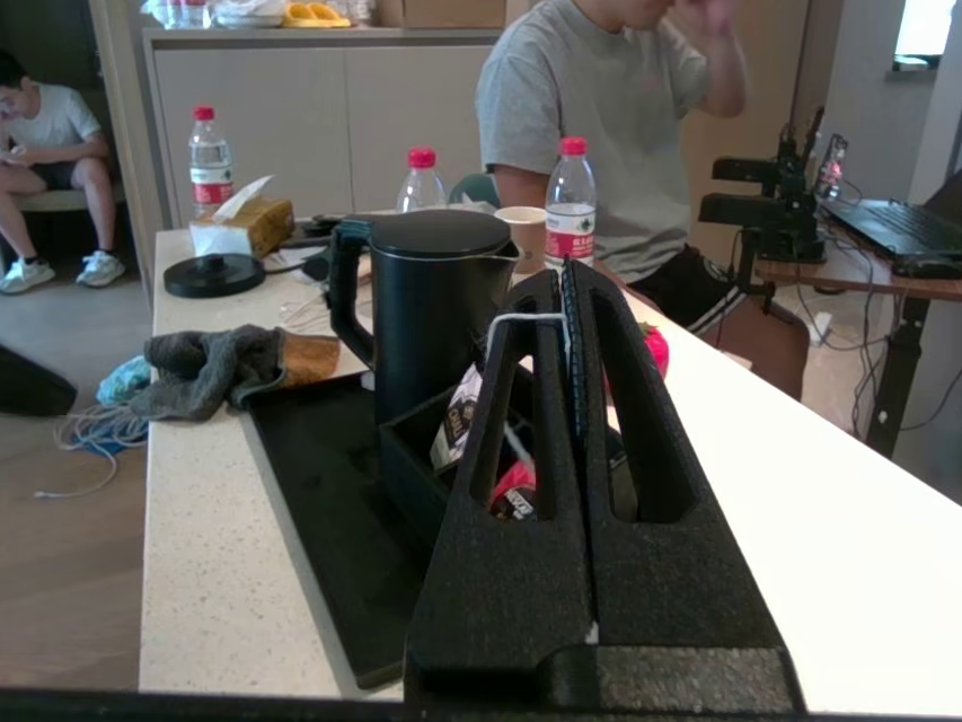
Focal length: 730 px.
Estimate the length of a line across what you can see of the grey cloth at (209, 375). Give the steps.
Physical size ≈ 13.7 cm
Endpoints: (157, 380), (282, 368)
Size in pixels = √((282 - 157)² + (380 - 368)²) = 126 px
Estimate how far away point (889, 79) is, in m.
3.45
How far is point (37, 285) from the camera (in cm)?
338.7
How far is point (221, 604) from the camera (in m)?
0.49
